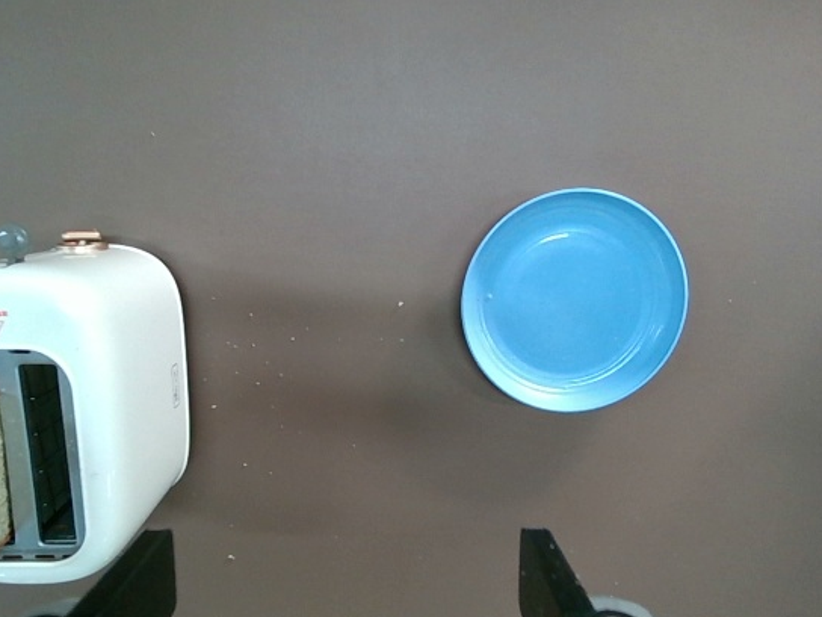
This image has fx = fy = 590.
Is the toaster left or right of the gripper, and by how much? Use m.
Left 0.186m.
Compute the distance between the fingertips and the blue plate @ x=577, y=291. Use m.
0.416m.
The toaster: still ahead of the fingertips after they advance 0.4m in the direction they face? True or false?
False.
